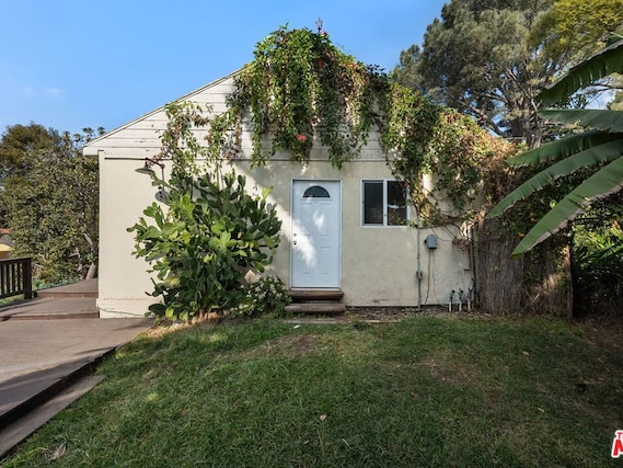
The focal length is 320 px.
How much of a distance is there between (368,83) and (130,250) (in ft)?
17.4

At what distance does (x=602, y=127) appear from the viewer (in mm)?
3669

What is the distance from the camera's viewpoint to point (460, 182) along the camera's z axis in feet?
19.1

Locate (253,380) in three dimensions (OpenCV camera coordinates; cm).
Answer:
(-54, 136, 300)

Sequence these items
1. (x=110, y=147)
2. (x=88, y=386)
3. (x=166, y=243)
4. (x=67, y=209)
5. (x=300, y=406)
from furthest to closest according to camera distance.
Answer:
(x=67, y=209) → (x=110, y=147) → (x=166, y=243) → (x=88, y=386) → (x=300, y=406)

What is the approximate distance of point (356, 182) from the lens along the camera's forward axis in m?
6.08

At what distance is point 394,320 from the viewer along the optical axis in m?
5.27

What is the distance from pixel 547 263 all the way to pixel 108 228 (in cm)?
752

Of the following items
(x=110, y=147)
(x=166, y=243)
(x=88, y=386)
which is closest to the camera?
(x=88, y=386)

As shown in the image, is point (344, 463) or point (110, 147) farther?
point (110, 147)

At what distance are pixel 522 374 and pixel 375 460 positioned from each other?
6.55 ft

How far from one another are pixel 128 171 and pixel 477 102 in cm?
1693

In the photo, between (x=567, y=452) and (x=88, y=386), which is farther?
(x=88, y=386)

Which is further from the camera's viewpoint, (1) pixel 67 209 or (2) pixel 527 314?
(1) pixel 67 209

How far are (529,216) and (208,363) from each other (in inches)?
199

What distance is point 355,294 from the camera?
19.7 ft

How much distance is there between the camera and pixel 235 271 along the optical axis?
5214mm

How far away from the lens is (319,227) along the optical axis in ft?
20.0

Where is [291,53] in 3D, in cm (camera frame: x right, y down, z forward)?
(-34, -316, 565)

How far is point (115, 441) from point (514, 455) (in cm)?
277

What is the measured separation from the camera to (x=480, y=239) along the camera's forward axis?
563 cm

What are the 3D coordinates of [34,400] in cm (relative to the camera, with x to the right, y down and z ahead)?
(-251, 151, 295)

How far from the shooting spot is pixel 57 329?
17.1 feet
